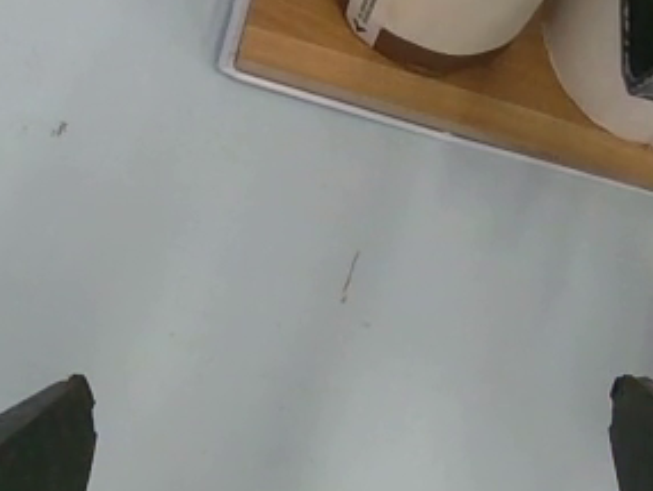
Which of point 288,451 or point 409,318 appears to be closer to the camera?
point 288,451

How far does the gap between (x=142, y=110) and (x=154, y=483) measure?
161mm

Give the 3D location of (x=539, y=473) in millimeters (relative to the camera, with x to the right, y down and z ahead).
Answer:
(92, 98, 375)

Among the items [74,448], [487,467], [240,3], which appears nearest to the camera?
[74,448]

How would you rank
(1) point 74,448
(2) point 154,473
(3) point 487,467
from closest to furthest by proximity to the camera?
1. (1) point 74,448
2. (2) point 154,473
3. (3) point 487,467

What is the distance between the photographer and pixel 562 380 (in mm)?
394

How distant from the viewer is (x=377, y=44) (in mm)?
418

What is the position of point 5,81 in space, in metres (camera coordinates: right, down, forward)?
(-0.136, -0.070, 0.386)

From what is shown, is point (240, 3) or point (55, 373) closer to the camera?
point (55, 373)

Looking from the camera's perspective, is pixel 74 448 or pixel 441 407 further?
pixel 441 407

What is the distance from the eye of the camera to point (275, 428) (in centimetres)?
35.6

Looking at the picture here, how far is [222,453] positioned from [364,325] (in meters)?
0.08

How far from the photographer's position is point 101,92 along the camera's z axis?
15.52 inches

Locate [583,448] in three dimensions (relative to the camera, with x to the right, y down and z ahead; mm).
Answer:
(113, 89, 383)

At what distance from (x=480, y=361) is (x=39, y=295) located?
0.611ft

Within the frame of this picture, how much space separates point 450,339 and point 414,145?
9.5 cm

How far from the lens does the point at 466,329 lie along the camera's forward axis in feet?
1.29

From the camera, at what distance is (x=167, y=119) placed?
0.40 meters

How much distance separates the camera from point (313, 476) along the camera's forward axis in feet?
1.16

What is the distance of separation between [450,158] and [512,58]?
0.06m

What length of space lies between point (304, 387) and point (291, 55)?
152 millimetres

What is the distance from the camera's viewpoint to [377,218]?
403 mm

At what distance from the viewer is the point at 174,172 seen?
0.39 m
